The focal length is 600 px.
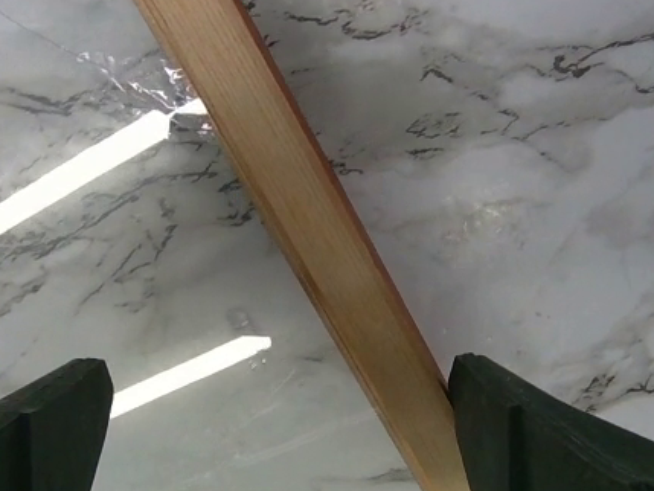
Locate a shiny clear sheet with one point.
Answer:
(115,276)

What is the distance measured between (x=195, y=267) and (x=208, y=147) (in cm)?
3.5

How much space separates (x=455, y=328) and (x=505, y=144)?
0.179 feet

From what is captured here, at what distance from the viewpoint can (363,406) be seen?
0.610 feet

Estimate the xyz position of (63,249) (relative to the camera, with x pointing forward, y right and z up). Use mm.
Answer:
(169, -76, -1)

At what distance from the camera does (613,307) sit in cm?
17.8

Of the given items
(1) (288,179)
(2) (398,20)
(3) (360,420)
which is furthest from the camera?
(3) (360,420)

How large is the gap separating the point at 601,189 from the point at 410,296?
59 millimetres

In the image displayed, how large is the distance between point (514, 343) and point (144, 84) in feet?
0.422

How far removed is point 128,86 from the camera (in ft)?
0.516

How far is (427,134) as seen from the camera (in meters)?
0.163

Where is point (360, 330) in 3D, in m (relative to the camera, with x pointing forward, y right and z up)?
(0.136, 0.008, -0.019)

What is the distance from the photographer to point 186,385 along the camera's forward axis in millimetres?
182

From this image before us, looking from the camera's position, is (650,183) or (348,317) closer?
(348,317)

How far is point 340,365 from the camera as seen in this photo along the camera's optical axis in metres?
0.182

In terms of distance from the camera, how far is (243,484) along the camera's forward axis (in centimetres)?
19.3

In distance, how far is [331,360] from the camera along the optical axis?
0.181 meters

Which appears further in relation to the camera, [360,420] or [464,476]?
[360,420]
